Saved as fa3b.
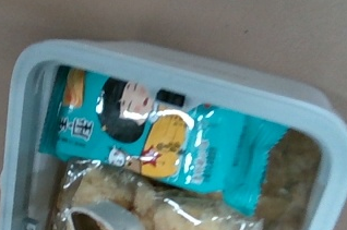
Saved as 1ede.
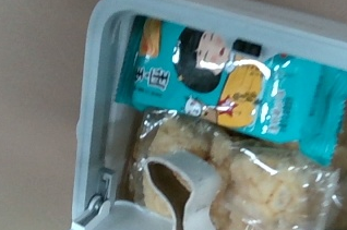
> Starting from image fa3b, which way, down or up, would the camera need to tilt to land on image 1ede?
down
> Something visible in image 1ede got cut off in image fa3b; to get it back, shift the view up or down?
down
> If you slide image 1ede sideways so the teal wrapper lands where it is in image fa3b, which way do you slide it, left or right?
left
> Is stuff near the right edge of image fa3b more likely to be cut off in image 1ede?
yes
